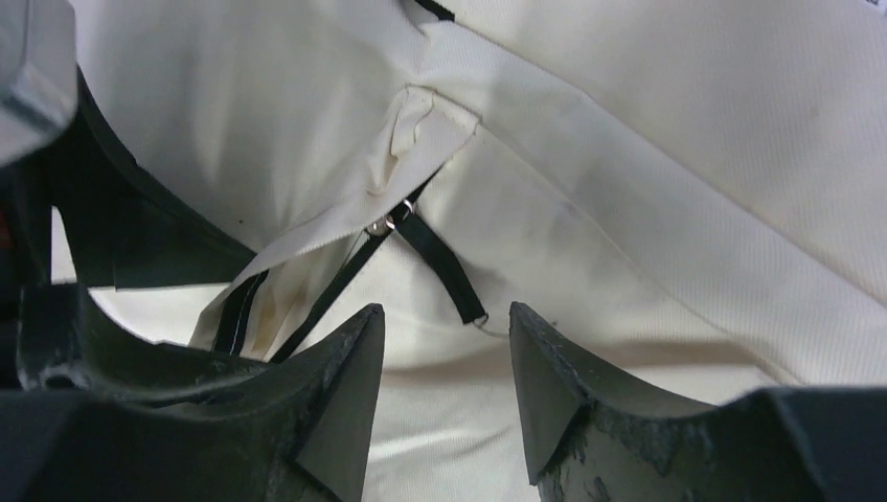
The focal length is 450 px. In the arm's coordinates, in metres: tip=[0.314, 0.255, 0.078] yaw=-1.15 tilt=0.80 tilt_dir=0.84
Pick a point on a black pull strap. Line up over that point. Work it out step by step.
Black pull strap: at (445, 267)
Spot straight below the gripper: (466, 297)
Gap right in the picture ~ -0.008 m
Gap up in the picture ~ 0.011 m
Picture right, in the arm's axes = (cos(yaw), sin(yaw)) = (cos(-1.15), sin(-1.15)) = (0.408, -0.913)
Picture up, in the arm's axes = (-sin(yaw), cos(yaw)) = (0.913, 0.408)
Move = gap right * picture right + gap up * picture up = -0.008 * (0.408, -0.913) + 0.011 * (0.913, 0.408) = (0.007, 0.012) m
New position = tip + move = (0.314, 0.255) + (0.007, 0.012) = (0.321, 0.267) m
Length of the move = sqrt(0.007**2 + 0.012**2) = 0.014 m
Already lined up (within 0.02 m)? 0.014 < 0.02, so yes
